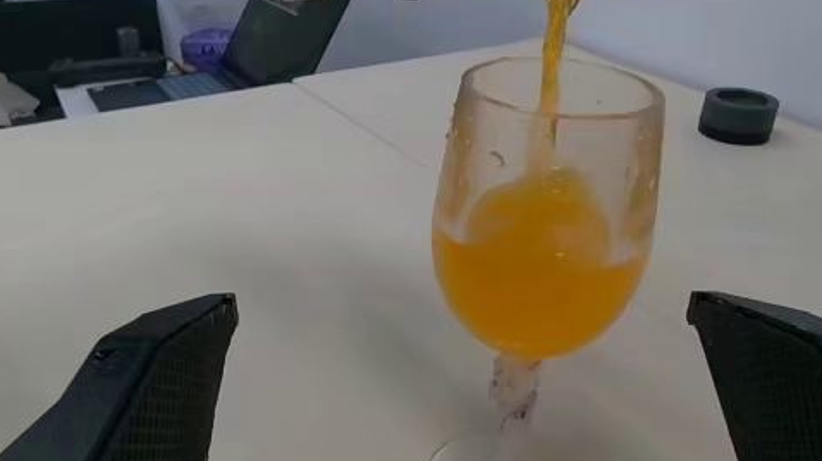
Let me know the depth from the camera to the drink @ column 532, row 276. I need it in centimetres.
19.8 centimetres
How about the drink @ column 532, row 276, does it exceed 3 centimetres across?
yes
